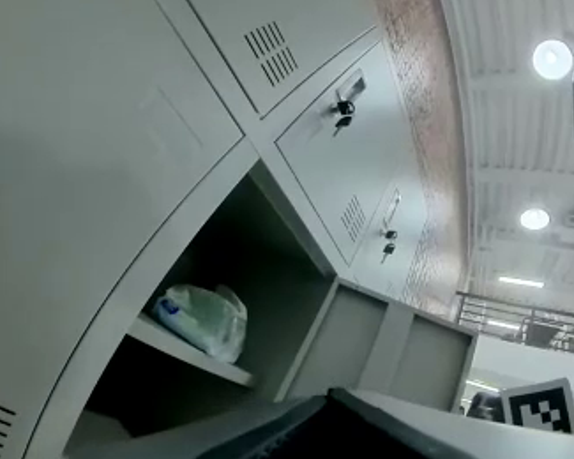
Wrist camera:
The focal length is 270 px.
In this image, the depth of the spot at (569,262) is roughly 3577 millimeters.
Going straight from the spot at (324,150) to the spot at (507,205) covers 5286 millimeters.
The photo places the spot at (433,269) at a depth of 2627 millimeters.
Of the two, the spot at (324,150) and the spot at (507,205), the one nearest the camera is the spot at (324,150).
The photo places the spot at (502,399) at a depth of 138 millimeters.
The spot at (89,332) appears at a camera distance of 180 millimeters.
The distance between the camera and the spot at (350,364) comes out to 364 millimeters.
